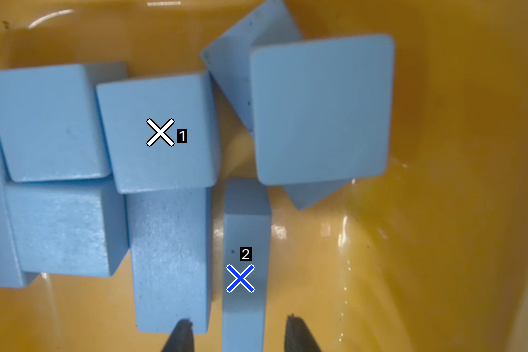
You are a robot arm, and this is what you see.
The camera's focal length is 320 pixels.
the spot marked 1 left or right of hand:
left
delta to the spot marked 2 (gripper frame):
0.1 cm left; 0.6 cm up; 1.3 cm forward
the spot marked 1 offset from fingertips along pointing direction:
1.8 cm
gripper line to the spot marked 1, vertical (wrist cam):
5.2 cm up
